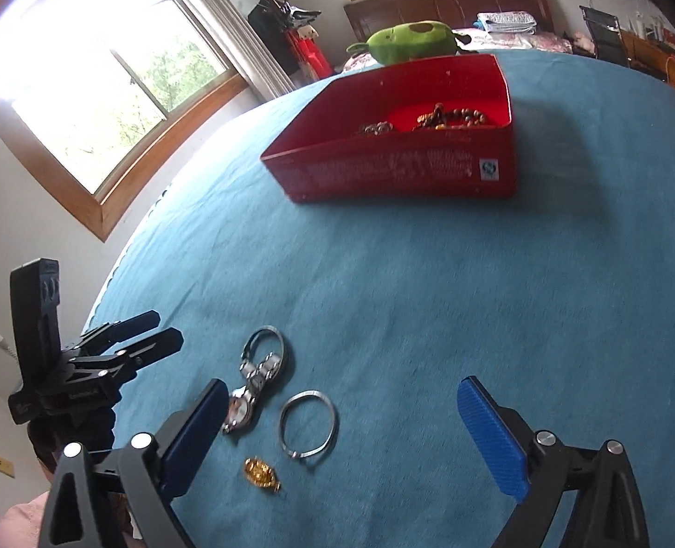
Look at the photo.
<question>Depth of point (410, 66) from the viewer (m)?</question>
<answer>0.31 m.</answer>
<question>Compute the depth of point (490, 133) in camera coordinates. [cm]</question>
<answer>16 cm.</answer>
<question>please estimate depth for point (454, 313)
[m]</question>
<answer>0.17 m.</answer>
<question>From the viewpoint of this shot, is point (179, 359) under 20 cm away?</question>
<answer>No.</answer>
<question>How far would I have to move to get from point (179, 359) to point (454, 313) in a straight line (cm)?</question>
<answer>27 cm.</answer>
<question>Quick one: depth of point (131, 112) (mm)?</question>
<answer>1139 mm.</answer>
